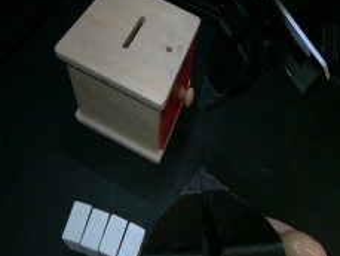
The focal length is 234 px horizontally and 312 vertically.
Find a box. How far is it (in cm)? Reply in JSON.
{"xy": [131, 58], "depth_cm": 30.0}
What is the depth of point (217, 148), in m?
0.404
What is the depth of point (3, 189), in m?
0.317
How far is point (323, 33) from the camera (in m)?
0.600
